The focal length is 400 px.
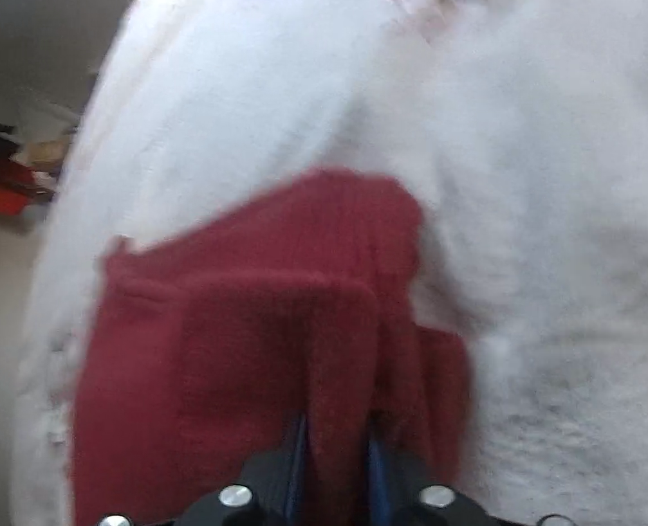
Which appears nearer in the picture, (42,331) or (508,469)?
(508,469)

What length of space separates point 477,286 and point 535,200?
44 millimetres

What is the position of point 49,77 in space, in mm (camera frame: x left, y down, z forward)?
(1775, -1309, 1921)

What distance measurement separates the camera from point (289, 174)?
0.23m

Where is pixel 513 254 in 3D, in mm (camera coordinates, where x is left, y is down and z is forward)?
(-71, -5, 137)

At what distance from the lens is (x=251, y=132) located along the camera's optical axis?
29.0 centimetres

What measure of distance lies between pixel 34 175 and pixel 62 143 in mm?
332

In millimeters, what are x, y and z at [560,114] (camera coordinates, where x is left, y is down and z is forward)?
(-103, -70, 144)

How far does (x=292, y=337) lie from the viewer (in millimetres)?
131

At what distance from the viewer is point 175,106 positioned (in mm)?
441

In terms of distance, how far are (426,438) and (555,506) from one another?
5.4 cm

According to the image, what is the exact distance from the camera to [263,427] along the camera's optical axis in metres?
0.13

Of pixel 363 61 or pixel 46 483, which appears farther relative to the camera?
pixel 46 483

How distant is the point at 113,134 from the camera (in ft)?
1.96

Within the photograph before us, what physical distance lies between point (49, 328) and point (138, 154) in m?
0.30

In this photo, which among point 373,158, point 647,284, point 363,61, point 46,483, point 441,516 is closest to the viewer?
point 441,516

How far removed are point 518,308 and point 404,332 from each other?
4.4 centimetres

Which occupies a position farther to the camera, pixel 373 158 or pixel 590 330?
pixel 373 158

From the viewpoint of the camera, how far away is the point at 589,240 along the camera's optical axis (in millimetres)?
122

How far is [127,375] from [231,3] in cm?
56.4

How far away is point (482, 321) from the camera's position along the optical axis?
13.5 cm

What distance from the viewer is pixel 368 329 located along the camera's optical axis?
0.12 metres

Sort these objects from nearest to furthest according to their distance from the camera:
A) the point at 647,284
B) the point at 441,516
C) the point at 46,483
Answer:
1. the point at 441,516
2. the point at 647,284
3. the point at 46,483
